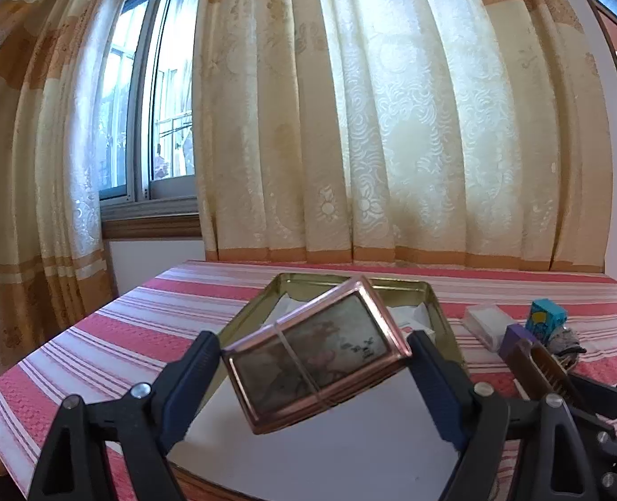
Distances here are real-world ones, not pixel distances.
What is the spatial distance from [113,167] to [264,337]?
3.230ft

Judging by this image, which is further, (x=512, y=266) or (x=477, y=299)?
(x=512, y=266)

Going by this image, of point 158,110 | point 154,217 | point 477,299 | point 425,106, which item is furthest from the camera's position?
point 158,110

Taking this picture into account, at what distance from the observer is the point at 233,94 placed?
1.590 ft

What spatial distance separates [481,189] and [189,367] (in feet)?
1.927

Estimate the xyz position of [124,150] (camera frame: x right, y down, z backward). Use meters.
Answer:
(-0.618, -0.343, -0.721)

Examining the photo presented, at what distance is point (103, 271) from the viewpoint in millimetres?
697

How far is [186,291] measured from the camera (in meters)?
0.440

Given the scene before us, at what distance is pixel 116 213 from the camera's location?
72.5 centimetres

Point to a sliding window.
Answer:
[158, 104]

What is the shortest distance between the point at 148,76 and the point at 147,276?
67.5cm

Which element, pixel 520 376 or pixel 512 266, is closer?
pixel 520 376

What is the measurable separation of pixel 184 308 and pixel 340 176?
367mm

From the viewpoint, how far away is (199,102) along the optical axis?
50.8 cm

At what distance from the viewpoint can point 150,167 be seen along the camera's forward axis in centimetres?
76.8

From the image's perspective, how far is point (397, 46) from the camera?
431 millimetres

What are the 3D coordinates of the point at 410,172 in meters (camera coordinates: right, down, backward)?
(0.206, -0.158, -0.508)

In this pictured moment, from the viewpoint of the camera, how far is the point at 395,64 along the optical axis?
45.5 centimetres
